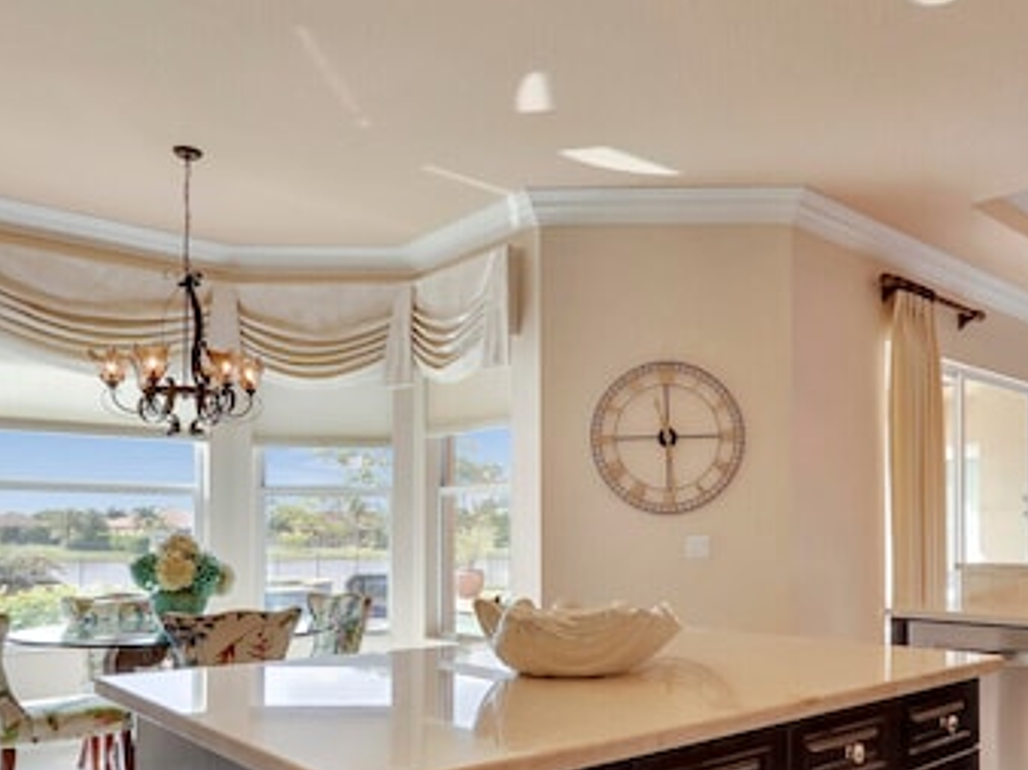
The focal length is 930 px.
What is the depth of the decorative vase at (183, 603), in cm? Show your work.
Endpoints: (152, 603), (208, 600)
Physical span ≈ 25.7 cm
Span in the image = √((208 − 152)² + (603 − 600)²) = 56 px
Depth = focal length × physical span / span in the image = 930 × 25.7 / 56 = 426.8 cm
